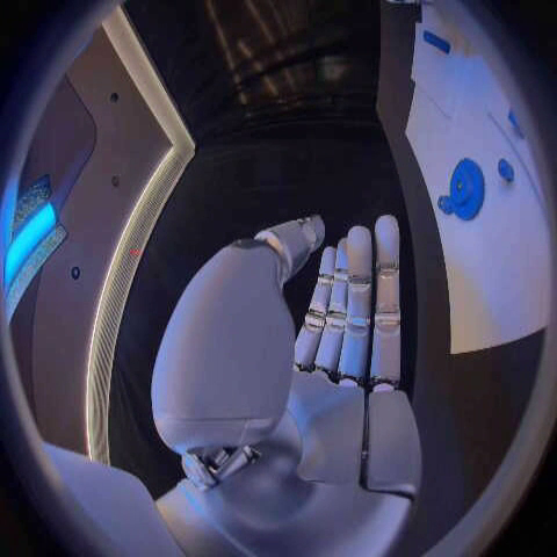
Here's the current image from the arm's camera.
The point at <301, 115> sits 927 millimeters from the camera.
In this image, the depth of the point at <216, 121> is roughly 1118 millimeters.
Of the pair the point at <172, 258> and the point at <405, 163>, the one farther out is the point at <172, 258>.
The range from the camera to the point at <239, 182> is 942 millimeters.
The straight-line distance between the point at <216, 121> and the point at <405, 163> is 1572 millimeters.
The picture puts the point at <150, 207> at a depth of 1141 millimeters.
